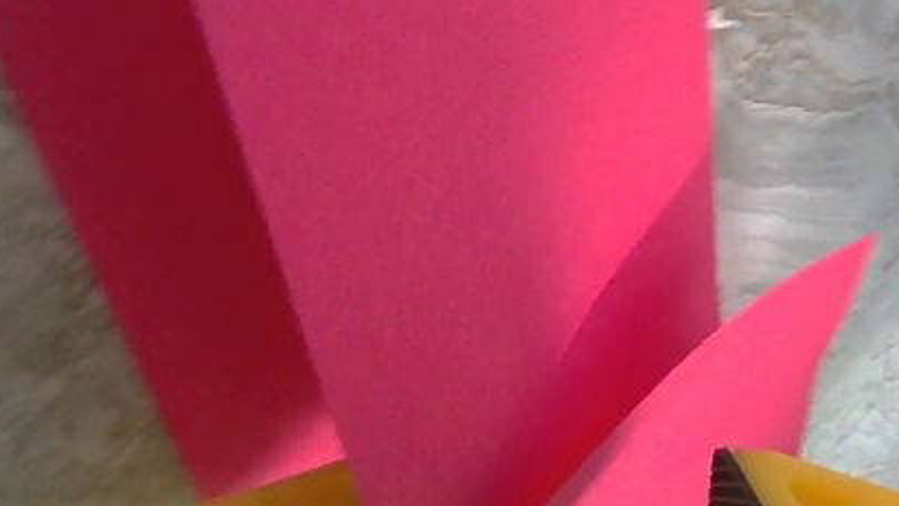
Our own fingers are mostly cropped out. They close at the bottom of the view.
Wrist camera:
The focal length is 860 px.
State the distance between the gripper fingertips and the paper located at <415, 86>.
0.049m.
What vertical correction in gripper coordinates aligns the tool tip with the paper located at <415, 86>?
0.038m up.
